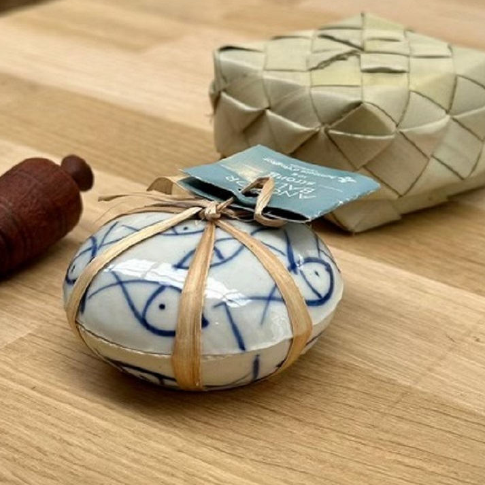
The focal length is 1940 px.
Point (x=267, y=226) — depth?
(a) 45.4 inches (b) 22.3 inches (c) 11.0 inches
(b) 22.3 inches
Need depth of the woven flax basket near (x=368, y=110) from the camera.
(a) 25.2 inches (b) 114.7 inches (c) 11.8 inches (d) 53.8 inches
(a) 25.2 inches
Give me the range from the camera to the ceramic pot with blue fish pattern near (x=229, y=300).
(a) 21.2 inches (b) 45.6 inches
(a) 21.2 inches
